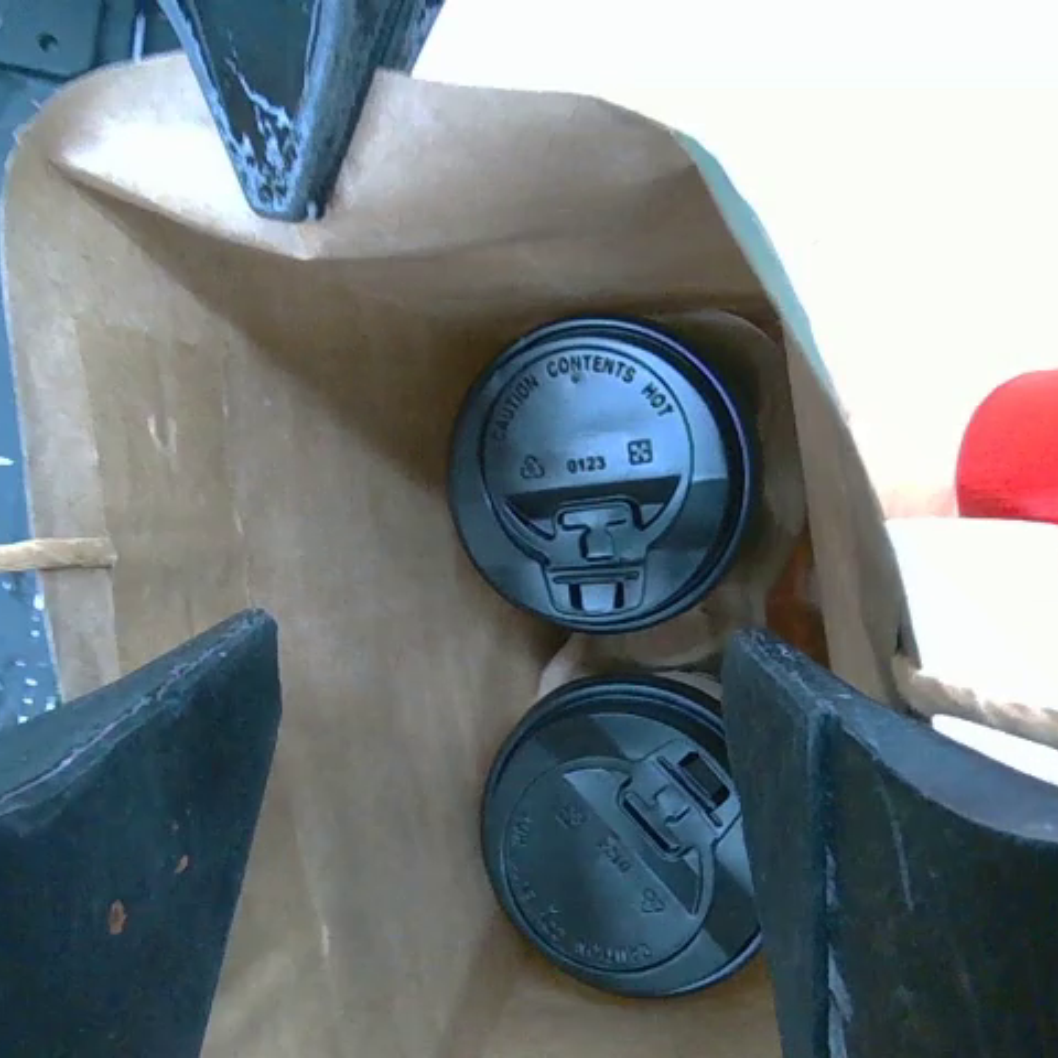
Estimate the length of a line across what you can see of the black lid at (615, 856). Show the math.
True size ≈ 7.3 cm
Edges: (590, 679), (636, 995)
Apparent size = √((636 − 590)² + (995 − 679)²) = 319 px
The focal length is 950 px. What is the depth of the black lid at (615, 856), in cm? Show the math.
Depth = focal length × true size ÷ apparent size = 950 × 7.3 ÷ 319 = 21.7 cm
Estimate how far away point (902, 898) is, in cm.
7.6
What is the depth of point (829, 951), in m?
0.095
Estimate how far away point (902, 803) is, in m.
0.079
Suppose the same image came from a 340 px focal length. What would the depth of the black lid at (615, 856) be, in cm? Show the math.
Depth = focal length × true size ÷ apparent size = 340 × 7.3 ÷ 319 = 7.8 cm
